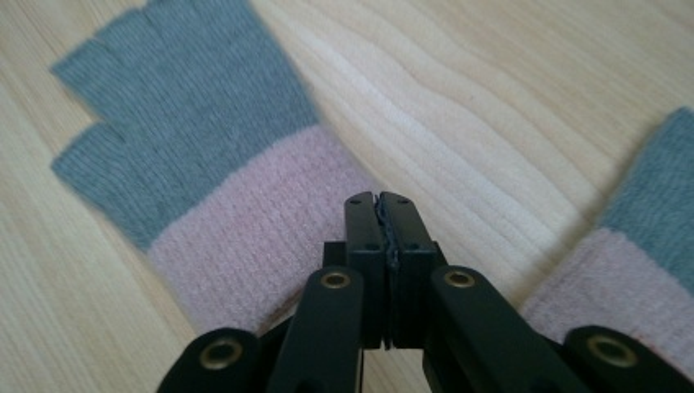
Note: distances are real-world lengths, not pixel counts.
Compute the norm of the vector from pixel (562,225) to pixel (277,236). 11.1 cm
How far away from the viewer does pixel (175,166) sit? 14.2 cm
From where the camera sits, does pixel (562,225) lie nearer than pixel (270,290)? No
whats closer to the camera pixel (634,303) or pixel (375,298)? Pixel (375,298)
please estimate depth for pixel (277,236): 12.5 cm
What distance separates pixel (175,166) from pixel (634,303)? 16.5 cm
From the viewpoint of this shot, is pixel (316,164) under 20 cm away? Yes
